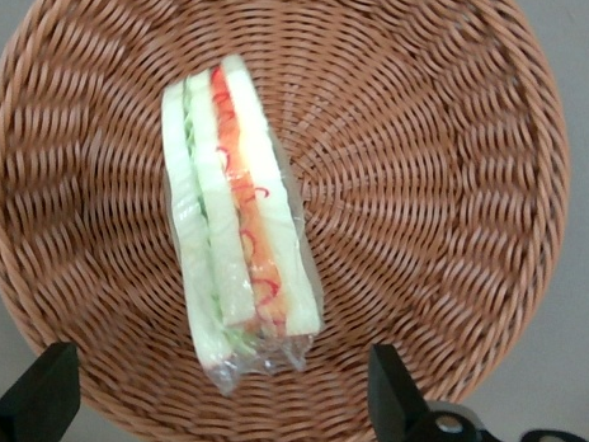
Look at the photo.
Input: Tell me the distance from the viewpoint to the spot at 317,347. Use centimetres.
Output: 30.2 cm
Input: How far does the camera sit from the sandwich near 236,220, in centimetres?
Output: 19.8 cm
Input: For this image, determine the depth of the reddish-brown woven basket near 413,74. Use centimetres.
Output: 27.7 cm
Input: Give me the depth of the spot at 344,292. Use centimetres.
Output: 29.7 cm
